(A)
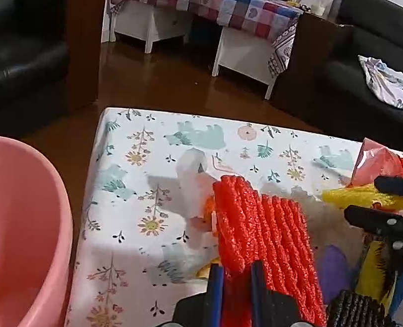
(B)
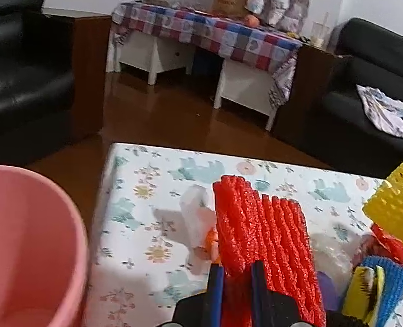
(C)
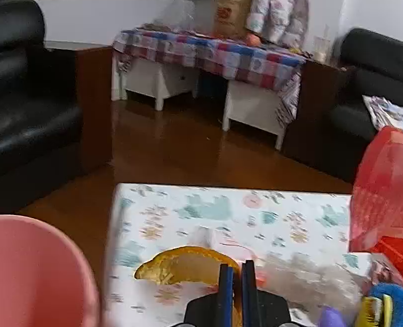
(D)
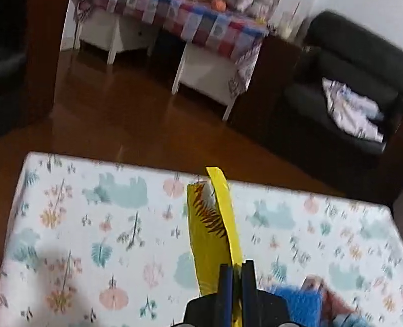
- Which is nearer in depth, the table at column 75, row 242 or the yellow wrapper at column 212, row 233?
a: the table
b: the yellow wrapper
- b
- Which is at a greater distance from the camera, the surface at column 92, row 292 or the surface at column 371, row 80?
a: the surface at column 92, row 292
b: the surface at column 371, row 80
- b
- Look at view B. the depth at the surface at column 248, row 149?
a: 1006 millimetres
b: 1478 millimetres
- b
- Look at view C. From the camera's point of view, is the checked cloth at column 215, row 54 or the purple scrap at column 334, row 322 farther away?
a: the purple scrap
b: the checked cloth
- b
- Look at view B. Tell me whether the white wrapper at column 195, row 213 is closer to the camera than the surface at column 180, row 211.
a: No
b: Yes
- b
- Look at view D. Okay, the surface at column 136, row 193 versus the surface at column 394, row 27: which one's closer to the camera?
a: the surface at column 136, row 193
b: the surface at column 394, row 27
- a
